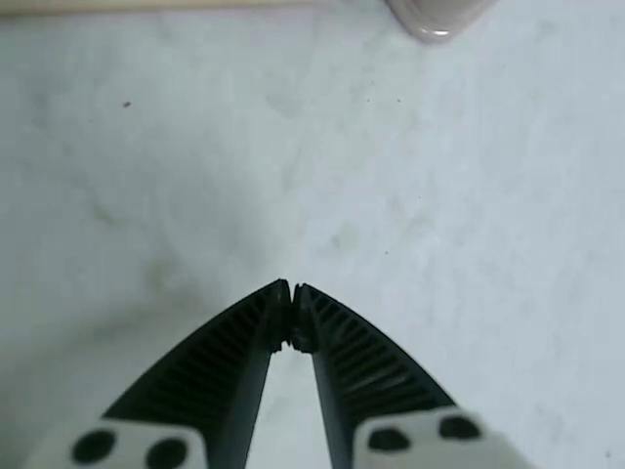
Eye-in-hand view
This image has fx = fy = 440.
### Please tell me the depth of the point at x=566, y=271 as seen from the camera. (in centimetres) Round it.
21

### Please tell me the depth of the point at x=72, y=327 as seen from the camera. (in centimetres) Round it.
12

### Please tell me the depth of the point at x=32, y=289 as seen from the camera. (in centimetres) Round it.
12

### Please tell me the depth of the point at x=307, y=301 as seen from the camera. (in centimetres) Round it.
12

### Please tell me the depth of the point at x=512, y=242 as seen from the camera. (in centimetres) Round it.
19

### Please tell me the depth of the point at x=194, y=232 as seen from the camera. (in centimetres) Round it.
14

